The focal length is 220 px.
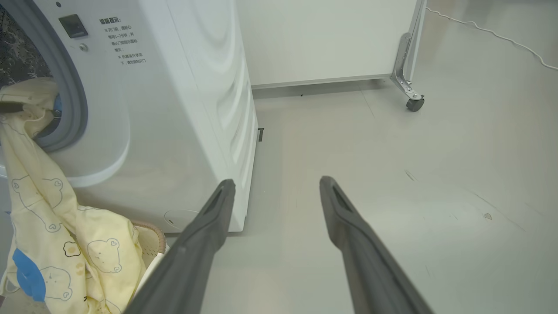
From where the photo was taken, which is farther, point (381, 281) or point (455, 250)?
point (455, 250)

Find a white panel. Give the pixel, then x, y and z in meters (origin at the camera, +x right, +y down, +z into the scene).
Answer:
(326, 39), at (0.179, -0.442, 0.805)

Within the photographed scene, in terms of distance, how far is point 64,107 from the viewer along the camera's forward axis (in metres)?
0.294

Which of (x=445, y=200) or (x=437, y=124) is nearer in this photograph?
(x=445, y=200)

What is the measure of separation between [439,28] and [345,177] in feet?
5.147

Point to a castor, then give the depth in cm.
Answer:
[412, 105], 84.2 cm

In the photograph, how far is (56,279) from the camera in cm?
35.3

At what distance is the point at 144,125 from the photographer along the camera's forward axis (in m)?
0.292

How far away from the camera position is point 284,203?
0.592 meters

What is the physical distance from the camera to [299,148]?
746 mm

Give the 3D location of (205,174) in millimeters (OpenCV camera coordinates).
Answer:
(-124, 30, 367)

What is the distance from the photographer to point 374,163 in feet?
2.205

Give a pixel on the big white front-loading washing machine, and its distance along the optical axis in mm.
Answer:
(174, 109), 274 mm

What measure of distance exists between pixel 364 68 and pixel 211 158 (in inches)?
31.95

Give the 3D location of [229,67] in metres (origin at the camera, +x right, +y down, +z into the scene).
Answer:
(-0.107, -0.193, 0.465)

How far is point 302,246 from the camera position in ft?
1.659

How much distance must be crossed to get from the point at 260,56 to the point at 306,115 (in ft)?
0.948

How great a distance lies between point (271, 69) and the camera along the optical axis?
0.872 metres

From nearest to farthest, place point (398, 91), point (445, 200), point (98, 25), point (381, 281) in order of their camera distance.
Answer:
point (381, 281) < point (98, 25) < point (445, 200) < point (398, 91)

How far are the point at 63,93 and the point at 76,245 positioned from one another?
27.6 centimetres
